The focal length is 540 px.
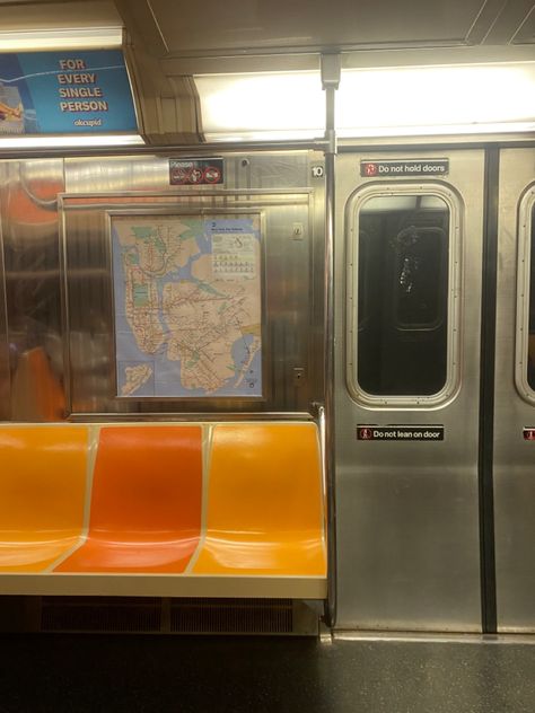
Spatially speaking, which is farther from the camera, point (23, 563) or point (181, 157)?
point (181, 157)

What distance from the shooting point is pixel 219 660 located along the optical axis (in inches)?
110

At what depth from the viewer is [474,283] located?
300cm

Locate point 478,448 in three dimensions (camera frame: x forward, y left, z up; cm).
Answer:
(306, -119, -52)

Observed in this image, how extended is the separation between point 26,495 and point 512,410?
2721 mm

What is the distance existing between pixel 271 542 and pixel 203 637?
2.42 ft

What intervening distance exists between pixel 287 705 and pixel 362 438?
137cm

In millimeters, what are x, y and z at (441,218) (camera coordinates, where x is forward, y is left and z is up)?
(3000, -966, 766)

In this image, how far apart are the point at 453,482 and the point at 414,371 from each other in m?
0.66

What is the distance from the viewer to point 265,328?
3.05m

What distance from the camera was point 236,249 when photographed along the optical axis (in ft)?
9.91

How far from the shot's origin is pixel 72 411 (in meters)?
3.15

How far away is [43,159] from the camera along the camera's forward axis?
3.05 m

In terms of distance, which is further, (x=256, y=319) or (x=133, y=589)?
(x=256, y=319)

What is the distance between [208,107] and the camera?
8.95ft

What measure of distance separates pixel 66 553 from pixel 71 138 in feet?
7.05

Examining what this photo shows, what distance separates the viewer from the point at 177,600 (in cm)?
303

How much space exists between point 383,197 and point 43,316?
2.04m

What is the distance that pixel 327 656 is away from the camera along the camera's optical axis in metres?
2.84

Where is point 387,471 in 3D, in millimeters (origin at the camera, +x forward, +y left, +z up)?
(3082, -684, -652)
